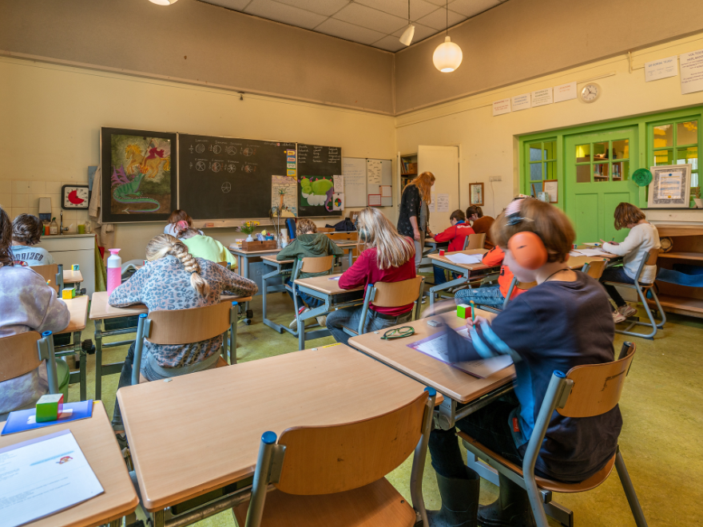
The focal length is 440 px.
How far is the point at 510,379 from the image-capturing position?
4.29 ft

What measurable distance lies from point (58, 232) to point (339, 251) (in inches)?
128

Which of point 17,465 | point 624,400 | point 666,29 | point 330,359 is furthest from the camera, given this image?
point 666,29

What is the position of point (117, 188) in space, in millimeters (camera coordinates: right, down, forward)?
(-2797, -902, 5220)

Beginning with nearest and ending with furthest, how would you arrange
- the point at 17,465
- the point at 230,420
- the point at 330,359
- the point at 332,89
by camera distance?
the point at 17,465
the point at 230,420
the point at 330,359
the point at 332,89

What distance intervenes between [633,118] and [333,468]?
5.53 meters

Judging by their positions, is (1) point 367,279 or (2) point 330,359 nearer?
(2) point 330,359

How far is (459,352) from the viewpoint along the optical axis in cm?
123

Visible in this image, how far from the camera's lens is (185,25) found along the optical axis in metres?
5.61

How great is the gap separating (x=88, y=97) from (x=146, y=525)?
5.47 metres

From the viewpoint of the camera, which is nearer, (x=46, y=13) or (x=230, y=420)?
(x=230, y=420)

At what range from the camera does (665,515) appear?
164 centimetres

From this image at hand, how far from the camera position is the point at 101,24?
16.6 ft

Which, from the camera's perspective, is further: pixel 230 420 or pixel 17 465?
pixel 230 420

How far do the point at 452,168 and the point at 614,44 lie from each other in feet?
8.12

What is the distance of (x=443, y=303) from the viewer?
1.77 meters

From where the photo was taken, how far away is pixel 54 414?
3.32 ft

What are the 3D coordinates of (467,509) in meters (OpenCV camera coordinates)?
(0.37, 0.78, 1.39)

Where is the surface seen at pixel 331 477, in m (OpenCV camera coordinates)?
(-0.04, 0.42, 0.85)

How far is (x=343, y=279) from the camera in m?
2.74

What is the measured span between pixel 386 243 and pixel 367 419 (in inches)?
72.7

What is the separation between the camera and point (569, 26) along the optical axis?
17.2 ft

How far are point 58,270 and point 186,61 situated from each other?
374cm
